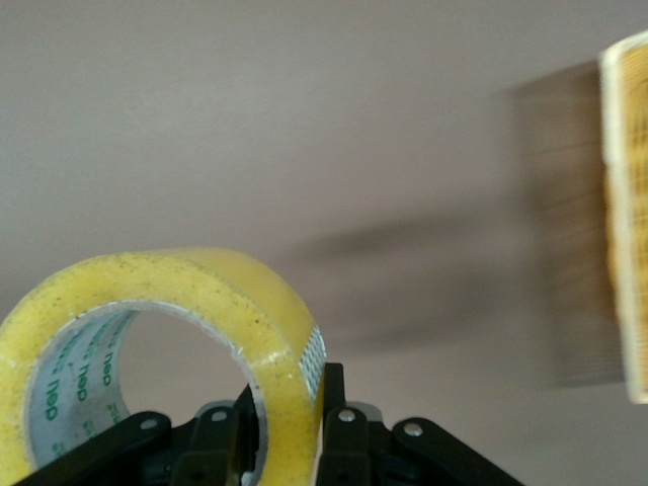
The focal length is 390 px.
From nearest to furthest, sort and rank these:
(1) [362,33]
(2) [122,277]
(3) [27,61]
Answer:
1. (2) [122,277]
2. (1) [362,33]
3. (3) [27,61]

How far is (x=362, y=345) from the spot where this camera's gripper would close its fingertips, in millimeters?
222

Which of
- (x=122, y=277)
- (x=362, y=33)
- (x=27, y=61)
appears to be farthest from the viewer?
(x=27, y=61)

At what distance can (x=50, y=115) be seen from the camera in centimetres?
34.9

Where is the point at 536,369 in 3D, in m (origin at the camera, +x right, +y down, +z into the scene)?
(0.199, 0.118, 0.369)

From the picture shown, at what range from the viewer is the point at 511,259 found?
0.348m

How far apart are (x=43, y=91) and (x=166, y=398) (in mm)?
313

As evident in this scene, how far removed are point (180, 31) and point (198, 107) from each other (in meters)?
0.063

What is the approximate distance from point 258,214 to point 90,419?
23.0cm

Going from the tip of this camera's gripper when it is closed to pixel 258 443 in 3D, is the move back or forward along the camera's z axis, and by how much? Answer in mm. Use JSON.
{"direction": "back", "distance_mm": 35}

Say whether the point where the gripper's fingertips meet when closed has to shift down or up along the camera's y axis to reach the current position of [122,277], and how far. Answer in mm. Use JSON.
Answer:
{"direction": "up", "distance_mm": 49}

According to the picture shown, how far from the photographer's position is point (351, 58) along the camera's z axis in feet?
1.060

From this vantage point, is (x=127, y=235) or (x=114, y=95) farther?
(x=127, y=235)

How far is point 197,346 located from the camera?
38.6cm

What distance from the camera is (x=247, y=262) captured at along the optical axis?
14.2cm

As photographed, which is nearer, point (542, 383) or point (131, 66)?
point (131, 66)

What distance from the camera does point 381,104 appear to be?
0.329 metres

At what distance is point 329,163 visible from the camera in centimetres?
34.3

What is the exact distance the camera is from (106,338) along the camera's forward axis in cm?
15.5

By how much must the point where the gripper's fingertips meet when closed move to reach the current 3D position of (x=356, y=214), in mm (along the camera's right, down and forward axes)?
(38, -87, 187)

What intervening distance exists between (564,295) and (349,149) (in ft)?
0.764

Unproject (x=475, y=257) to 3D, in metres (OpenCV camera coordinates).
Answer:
(0.134, 0.012, 0.351)

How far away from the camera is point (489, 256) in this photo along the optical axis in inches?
13.77

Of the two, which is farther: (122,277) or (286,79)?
(286,79)

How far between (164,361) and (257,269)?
30.5cm

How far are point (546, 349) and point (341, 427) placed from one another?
32.5 cm

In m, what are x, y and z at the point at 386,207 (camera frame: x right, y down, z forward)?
(0.053, -0.033, 0.348)
